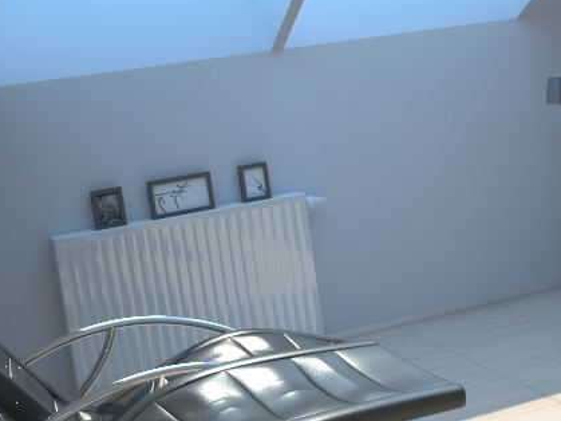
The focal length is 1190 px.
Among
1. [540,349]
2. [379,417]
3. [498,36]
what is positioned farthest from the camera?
[498,36]

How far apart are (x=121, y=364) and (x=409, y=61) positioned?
207 cm

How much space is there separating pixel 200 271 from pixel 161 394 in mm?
2492

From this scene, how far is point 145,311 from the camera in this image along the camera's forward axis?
565 centimetres

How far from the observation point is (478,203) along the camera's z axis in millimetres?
6275

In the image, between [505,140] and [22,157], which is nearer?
[22,157]

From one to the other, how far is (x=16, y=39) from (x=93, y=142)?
0.58m

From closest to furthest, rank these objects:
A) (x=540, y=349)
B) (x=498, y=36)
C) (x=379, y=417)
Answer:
(x=379, y=417)
(x=540, y=349)
(x=498, y=36)

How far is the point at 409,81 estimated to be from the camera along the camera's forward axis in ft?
19.9

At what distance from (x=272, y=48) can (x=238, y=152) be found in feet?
1.74

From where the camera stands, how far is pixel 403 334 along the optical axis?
19.8 ft

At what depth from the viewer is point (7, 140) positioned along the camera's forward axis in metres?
5.51

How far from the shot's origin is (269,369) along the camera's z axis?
3.22 meters

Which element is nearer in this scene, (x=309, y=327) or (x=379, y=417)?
(x=379, y=417)

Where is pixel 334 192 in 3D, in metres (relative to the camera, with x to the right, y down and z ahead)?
(0.27, -0.09, 6.01)

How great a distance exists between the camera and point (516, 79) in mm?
6274

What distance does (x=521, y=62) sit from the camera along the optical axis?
247 inches

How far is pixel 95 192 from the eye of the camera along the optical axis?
5597mm

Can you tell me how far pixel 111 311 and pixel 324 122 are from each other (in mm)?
1383

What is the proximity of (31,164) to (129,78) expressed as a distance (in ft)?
1.94

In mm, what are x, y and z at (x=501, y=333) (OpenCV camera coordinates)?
(1081, 602, 5764)

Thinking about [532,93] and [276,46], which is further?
[532,93]

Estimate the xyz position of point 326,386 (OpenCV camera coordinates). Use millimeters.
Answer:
(119, 453, 3084)
